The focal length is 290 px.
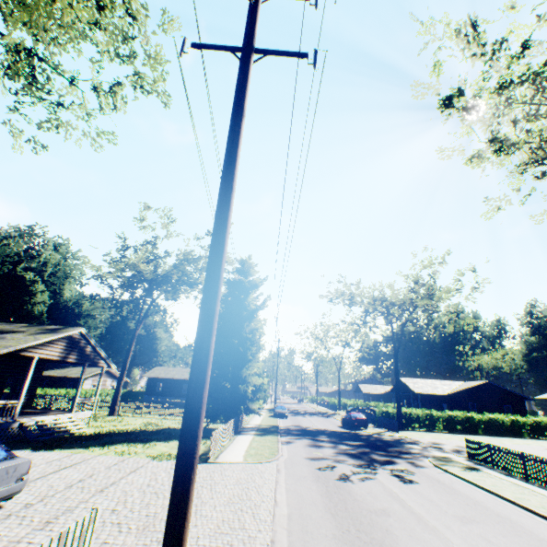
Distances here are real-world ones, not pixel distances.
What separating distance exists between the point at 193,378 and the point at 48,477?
12.5 meters

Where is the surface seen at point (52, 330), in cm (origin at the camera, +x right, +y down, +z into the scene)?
(-1446, 374, 1950)

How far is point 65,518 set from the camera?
768 centimetres

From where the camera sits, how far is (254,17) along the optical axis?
5191 millimetres

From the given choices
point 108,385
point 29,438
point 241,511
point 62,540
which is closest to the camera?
point 62,540

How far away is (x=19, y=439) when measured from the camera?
16668 millimetres

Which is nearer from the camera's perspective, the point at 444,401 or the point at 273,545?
the point at 273,545

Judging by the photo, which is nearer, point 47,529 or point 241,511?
point 47,529

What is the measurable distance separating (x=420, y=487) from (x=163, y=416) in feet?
93.0

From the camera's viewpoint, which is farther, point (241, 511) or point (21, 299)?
point (21, 299)

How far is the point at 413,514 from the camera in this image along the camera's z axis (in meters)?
9.32

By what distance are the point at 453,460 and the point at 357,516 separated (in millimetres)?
12926

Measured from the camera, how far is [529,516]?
32.2 ft

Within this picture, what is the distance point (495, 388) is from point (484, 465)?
32803 millimetres

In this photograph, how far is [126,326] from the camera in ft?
222

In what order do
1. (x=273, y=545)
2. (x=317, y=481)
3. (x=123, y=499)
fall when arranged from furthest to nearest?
(x=317, y=481) > (x=123, y=499) > (x=273, y=545)

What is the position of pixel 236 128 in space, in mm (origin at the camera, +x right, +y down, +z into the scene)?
(-527, -2051, 4224)

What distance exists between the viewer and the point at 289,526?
26.0 ft

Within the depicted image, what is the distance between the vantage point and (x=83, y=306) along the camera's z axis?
4933cm

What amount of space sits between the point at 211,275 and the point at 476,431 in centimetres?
4588

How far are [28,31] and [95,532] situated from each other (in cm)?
1223

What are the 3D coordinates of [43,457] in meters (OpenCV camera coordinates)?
(-10.41, 8.35, 13.39)

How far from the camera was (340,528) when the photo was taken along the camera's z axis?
8.01 meters
